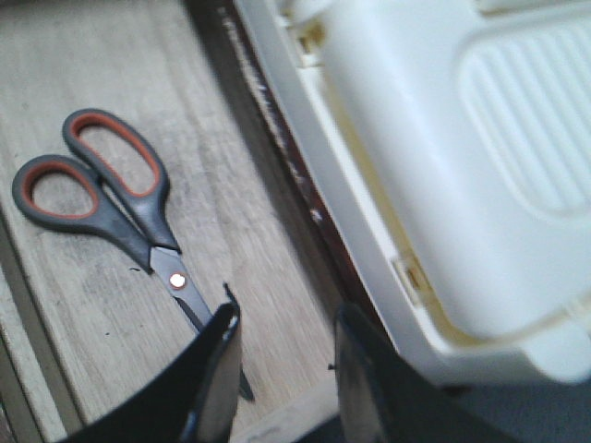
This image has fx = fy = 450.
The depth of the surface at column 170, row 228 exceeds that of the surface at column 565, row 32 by 7.2 centimetres.
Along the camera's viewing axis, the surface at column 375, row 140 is 17.2 centimetres out.
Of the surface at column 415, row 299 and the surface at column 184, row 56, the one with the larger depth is the surface at column 184, row 56.
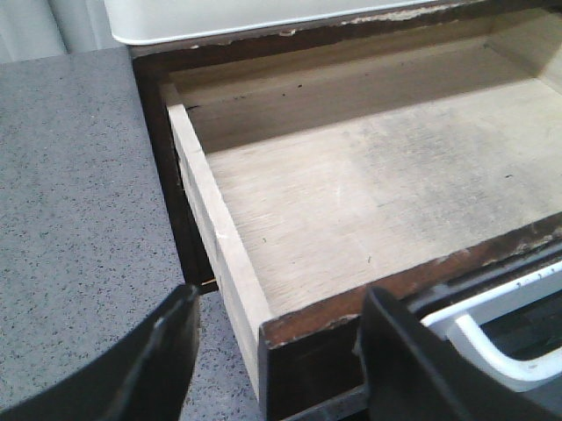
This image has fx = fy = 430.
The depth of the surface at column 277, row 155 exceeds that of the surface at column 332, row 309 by 16.7 centimetres.
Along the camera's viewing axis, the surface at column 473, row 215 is 27.3 centimetres out.
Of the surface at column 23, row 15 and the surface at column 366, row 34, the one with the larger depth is the surface at column 23, row 15.
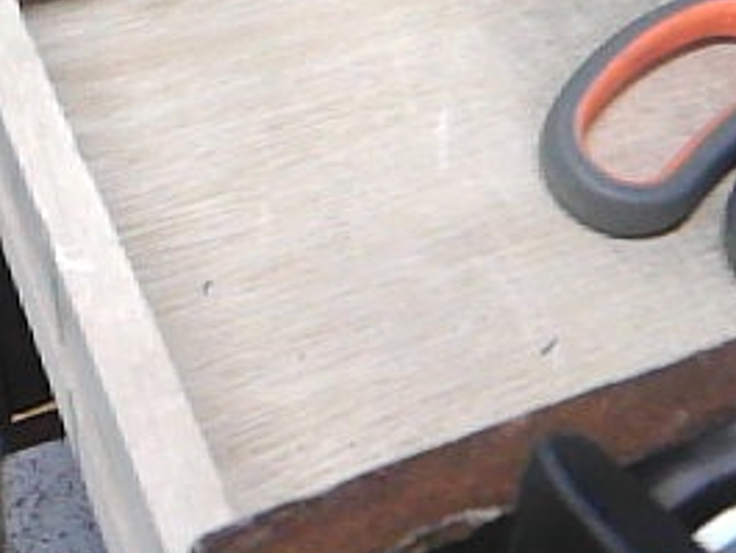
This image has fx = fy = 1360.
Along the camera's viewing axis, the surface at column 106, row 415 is 17.3 centimetres out.
